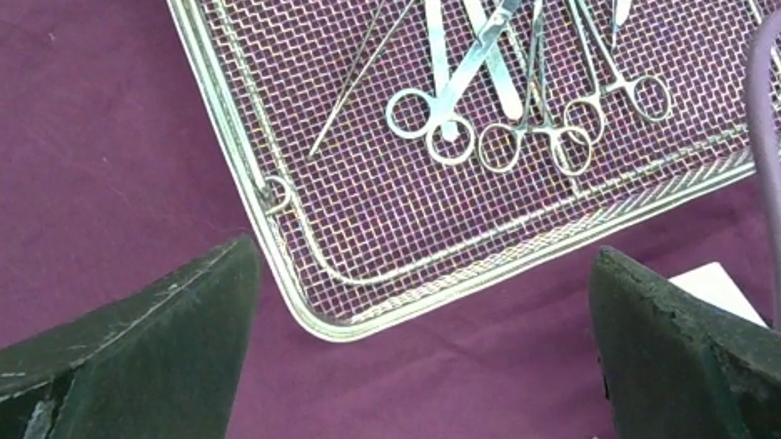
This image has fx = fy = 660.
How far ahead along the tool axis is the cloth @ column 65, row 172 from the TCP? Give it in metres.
0.137m.
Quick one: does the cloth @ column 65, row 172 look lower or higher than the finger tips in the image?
Higher.
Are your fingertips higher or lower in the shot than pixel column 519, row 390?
Higher.
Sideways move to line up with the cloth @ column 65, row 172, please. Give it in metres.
Left 0.188m.
